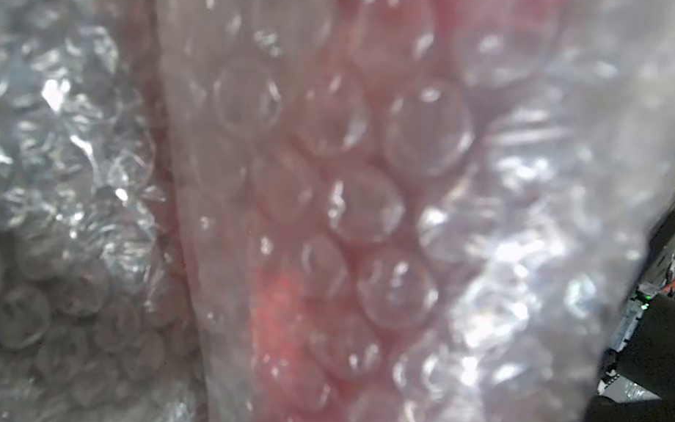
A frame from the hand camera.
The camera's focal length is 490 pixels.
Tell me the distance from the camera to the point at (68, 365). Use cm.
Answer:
8.5 cm
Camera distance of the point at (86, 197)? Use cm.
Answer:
7.7 cm
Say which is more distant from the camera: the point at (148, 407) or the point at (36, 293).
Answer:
the point at (148, 407)
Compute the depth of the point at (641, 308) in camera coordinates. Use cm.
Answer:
42.1 cm
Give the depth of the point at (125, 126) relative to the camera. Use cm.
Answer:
7.8 cm
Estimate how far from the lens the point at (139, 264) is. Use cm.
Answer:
9.0 cm
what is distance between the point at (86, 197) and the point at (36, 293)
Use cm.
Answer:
1.8 cm
